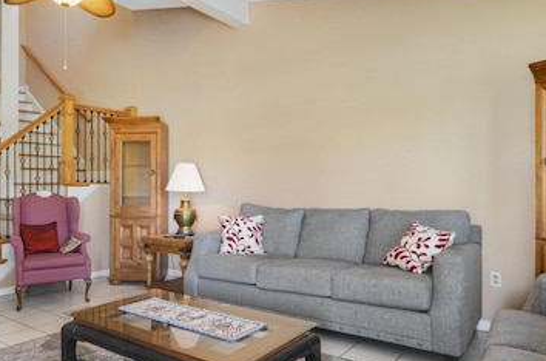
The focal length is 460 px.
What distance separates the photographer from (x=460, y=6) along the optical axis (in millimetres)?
3849

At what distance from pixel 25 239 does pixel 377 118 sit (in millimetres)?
3403

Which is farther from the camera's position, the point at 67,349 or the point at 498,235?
the point at 498,235

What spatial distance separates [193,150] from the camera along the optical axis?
512 cm

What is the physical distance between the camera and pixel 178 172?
4.71 m

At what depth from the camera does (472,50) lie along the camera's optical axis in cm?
382

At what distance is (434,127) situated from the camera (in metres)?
3.97

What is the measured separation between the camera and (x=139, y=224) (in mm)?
5017

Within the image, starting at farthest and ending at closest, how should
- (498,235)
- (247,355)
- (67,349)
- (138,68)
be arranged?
(138,68)
(498,235)
(67,349)
(247,355)

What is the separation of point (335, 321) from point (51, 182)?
13.0ft

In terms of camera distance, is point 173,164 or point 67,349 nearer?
point 67,349

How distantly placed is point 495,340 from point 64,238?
380 centimetres

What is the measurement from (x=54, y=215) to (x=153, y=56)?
7.28 feet

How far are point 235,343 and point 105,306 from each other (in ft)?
3.27

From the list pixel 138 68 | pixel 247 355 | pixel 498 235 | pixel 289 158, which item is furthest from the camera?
pixel 138 68

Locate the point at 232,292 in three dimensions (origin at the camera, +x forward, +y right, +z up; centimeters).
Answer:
(378, -35, -91)

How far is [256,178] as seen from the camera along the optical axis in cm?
475

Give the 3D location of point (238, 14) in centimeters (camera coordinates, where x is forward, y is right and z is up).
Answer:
(446, -35, 162)

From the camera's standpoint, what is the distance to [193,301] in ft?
9.56

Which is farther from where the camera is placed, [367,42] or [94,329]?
[367,42]

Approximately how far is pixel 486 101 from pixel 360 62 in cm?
106

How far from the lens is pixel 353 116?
168 inches

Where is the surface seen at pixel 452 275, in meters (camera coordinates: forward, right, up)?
(3.06, 1.08, -0.58)
